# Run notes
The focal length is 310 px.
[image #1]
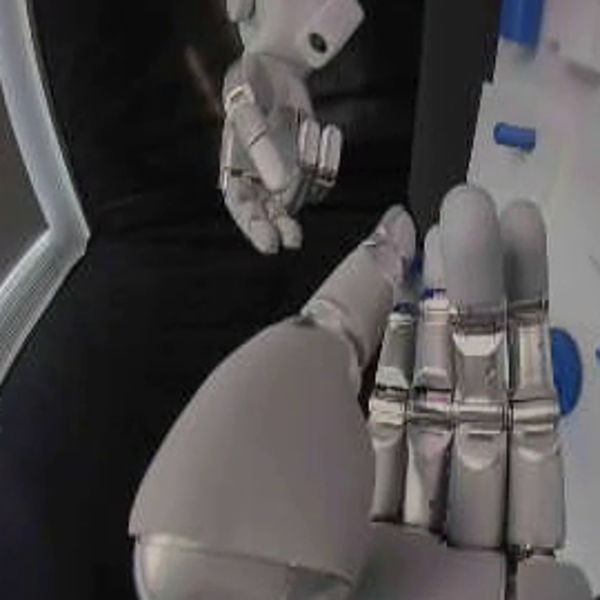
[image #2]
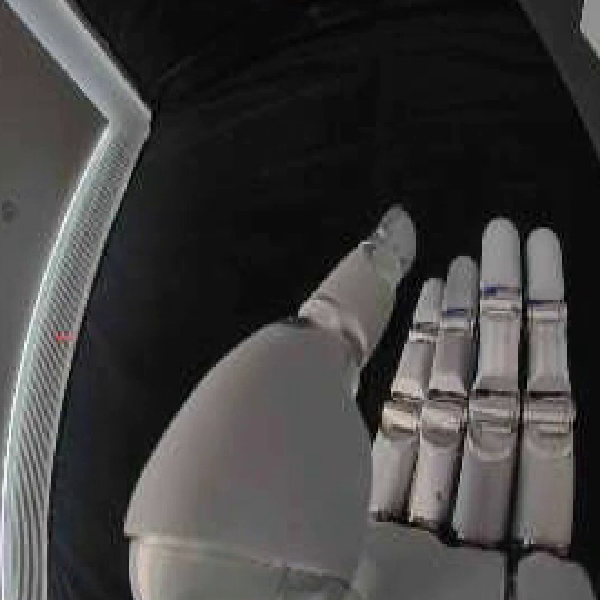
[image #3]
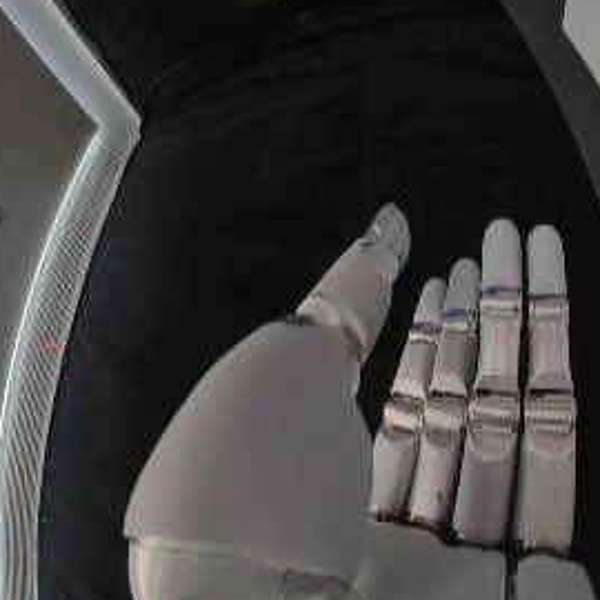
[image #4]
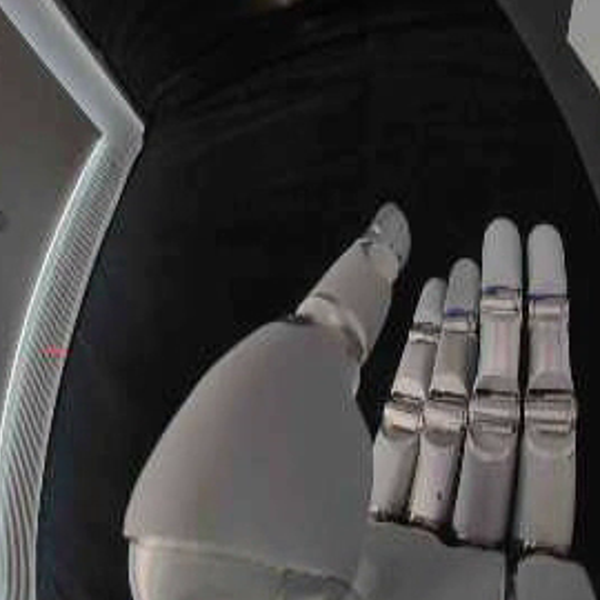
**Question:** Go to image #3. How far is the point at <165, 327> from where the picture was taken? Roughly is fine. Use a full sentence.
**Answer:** Measured from the camera, the point at <165, 327> is 0.98 m away.

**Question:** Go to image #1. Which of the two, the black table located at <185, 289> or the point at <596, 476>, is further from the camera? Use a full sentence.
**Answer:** Of the black table located at <185, 289> and the point at <596, 476>, the one sitting further away is the black table located at <185, 289>.

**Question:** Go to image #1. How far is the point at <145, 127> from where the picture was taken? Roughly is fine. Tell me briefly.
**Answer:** The point at <145, 127> is at a depth of 1.34 m.

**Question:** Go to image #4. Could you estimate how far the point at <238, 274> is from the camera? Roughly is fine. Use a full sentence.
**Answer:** The range from the camera to the point at <238, 274> is 0.92 m.

